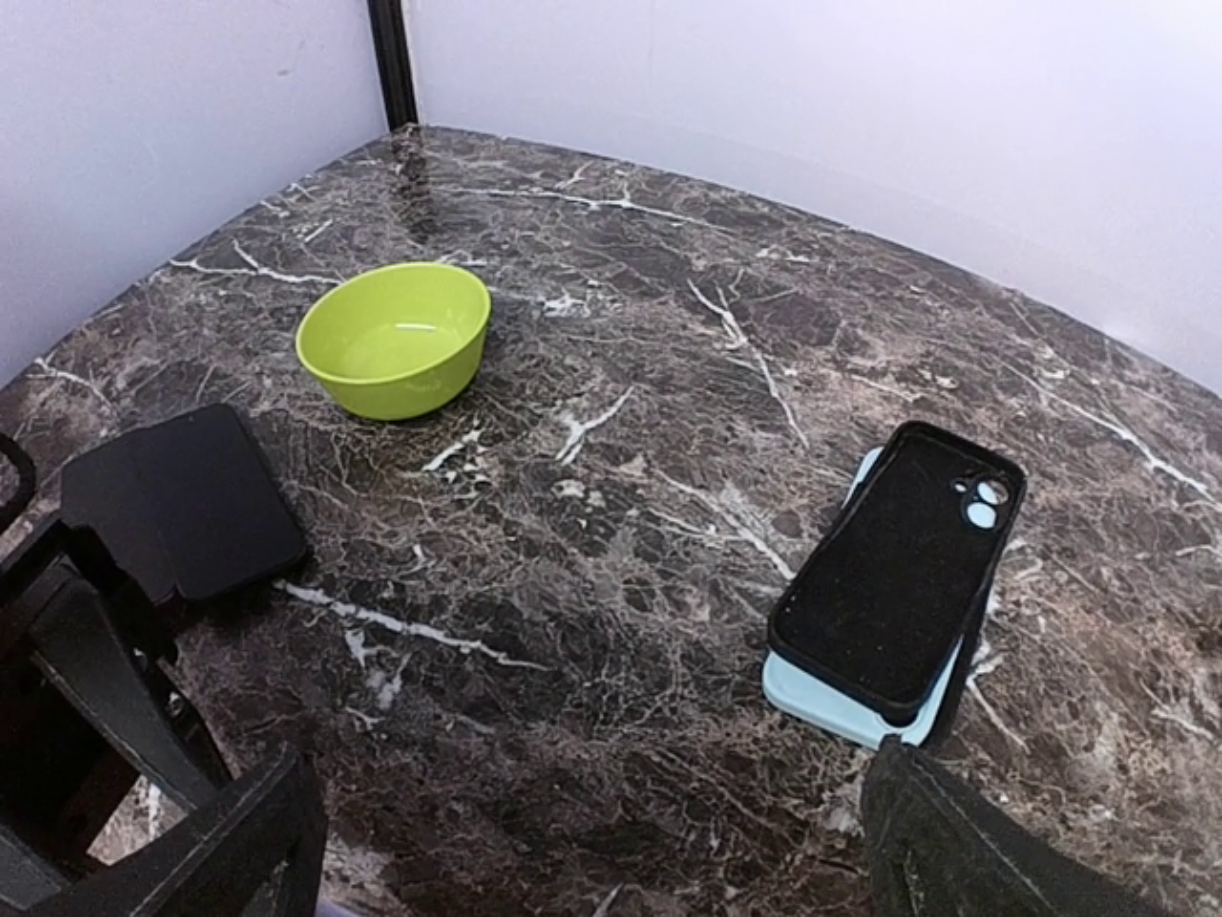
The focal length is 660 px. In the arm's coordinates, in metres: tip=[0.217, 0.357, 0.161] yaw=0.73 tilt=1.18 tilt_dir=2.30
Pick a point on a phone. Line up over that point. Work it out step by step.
Phone: pixel (871, 616)
Going straight down, the gripper lands at: (593, 882)
Offset right in the picture: about 0.116 m
Offset up in the picture: about 0.098 m
Picture right, in the arm's axes = (cos(yaw), sin(yaw)) = (cos(0.73), sin(0.73)) = (0.745, 0.667)
Picture up, in the arm's axes = (-sin(yaw), cos(yaw)) = (-0.667, 0.745)
Move = offset right * picture right + offset up * picture up = 0.116 * (0.745, 0.667) + 0.098 * (-0.667, 0.745) = (0.021, 0.150) m
Goal = tip + move = (0.217, 0.357) + (0.021, 0.150) = (0.238, 0.507) m
Length of the move = sqrt(0.021^2 + 0.150^2) = 0.151 m
Lined up to begin with (within 0.02 m)? 0.151 >= 0.02, so no
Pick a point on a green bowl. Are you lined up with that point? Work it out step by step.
Green bowl: pixel (392, 342)
Going straight down, the gripper lands at: (593, 882)
Offset right in the picture: about -0.127 m
Offset up in the picture: about 0.294 m
Picture right, in the arm's axes = (cos(yaw), sin(yaw)) = (cos(0.73), sin(0.73)) = (0.745, 0.667)
Picture up, in the arm's axes = (-sin(yaw), cos(yaw)) = (-0.667, 0.745)
Move = offset right * picture right + offset up * picture up = -0.127 * (0.745, 0.667) + 0.294 * (-0.667, 0.745) = (-0.291, 0.134) m
Goal = tip + move = (0.217, 0.357) + (-0.291, 0.134) = (-0.074, 0.491) m
Length of the move = sqrt((-0.291)^2 + 0.134^2) = 0.320 m
Lined up (within 0.02 m)? 0.320 >= 0.02, so no
